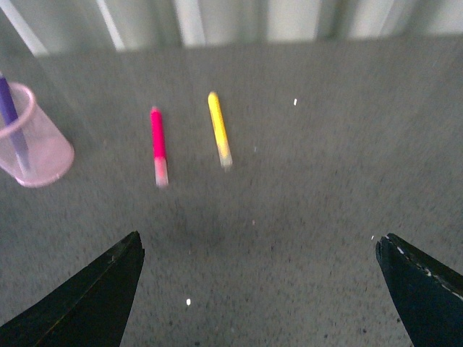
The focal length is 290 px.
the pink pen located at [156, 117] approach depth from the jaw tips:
33.3cm
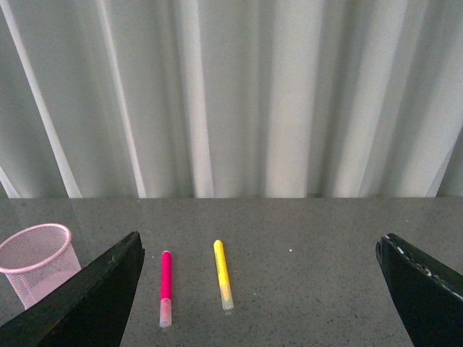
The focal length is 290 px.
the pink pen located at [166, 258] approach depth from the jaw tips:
26.9cm
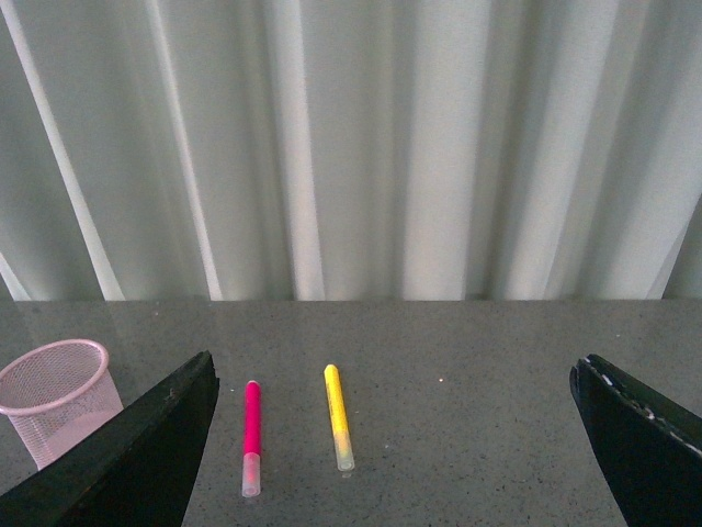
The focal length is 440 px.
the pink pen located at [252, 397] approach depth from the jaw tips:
26.0cm
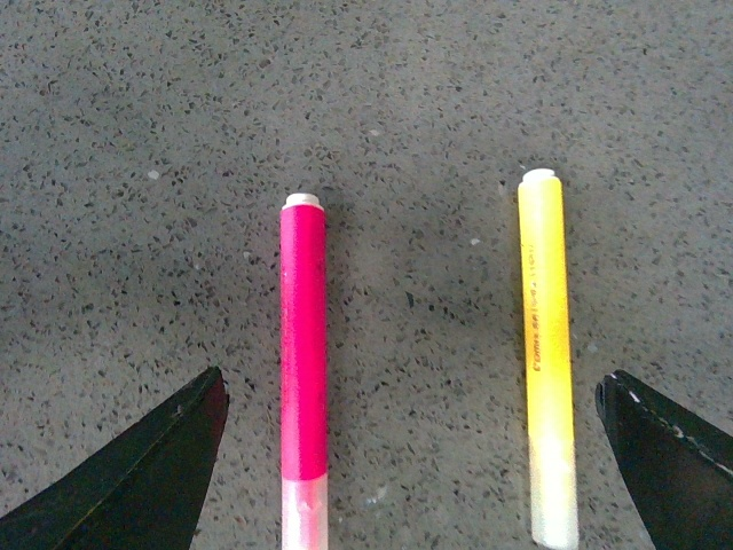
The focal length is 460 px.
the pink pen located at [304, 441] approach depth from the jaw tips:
2.5cm
